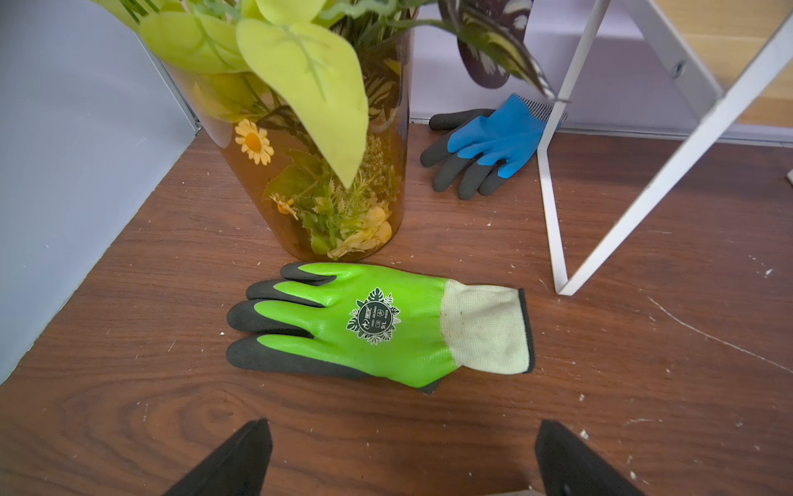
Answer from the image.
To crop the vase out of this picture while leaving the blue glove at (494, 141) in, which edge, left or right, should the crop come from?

Left

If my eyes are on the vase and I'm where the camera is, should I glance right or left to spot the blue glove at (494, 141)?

Right

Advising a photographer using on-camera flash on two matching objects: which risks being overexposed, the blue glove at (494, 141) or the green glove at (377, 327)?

The green glove

